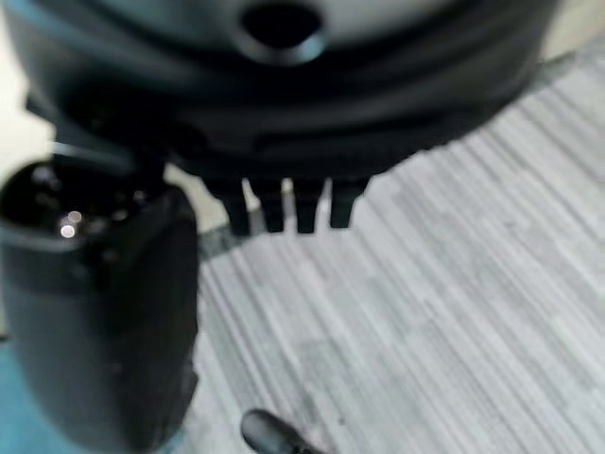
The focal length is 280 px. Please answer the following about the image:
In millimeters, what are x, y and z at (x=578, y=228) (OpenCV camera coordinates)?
(606, -18, 620)

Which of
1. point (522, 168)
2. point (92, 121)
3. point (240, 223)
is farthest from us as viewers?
point (522, 168)

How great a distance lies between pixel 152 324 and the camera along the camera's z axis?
87mm

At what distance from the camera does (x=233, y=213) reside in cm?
11.7

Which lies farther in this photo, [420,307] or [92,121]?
[420,307]

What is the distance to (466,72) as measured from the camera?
6.1cm

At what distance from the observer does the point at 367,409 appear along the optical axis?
0.532m

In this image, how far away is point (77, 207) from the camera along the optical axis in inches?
2.90

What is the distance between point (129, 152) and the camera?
71mm

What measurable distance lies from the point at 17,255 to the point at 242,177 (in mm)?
55

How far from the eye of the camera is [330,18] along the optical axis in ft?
0.158

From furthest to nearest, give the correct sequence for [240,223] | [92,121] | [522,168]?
1. [522,168]
2. [240,223]
3. [92,121]

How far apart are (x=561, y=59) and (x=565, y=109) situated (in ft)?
0.619

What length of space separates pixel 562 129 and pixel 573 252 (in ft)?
1.095

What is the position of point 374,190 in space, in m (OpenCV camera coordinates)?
(0.178, -0.112, 0.689)

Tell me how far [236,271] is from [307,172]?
1.928ft

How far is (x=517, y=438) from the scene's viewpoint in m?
0.495

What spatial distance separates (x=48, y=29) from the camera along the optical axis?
4.7cm

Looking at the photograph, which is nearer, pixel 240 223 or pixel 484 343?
pixel 240 223

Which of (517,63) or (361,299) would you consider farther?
(361,299)

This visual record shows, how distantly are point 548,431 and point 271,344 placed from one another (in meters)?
0.520

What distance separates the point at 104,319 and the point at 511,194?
804 mm

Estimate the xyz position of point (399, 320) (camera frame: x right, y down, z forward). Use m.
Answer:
(0.200, 0.170, 0.581)
